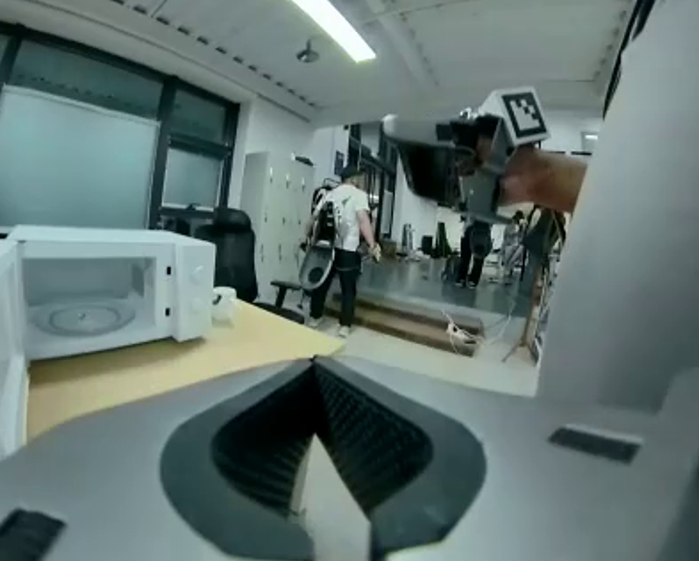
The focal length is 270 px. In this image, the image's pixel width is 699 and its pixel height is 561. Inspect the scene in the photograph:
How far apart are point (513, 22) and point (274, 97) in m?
2.929

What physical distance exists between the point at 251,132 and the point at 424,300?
3.245 m

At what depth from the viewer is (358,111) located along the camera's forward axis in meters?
3.444

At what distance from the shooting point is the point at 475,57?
2.117 m

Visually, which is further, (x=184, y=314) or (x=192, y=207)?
(x=192, y=207)

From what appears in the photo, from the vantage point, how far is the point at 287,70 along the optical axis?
256.4 centimetres

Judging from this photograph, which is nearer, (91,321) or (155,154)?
(91,321)

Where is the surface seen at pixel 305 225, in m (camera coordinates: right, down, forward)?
(-0.610, -0.756, 3.605)

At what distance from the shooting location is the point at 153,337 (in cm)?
57.2

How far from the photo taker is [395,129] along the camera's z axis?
9.88 inches

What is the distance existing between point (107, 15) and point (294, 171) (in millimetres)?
2681

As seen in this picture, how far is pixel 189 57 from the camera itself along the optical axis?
1.866 m

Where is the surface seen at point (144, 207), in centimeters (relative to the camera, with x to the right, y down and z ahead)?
(-224.8, -72.8, 236.8)

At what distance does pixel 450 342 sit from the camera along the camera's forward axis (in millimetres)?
2840

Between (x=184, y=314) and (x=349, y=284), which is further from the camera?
(x=349, y=284)

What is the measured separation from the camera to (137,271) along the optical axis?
0.625 metres

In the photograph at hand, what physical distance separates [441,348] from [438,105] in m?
2.932

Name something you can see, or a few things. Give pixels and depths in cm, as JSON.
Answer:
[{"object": "microwave", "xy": [91, 287], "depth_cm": 58.7}, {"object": "cup", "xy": [223, 298], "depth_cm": 80.5}]
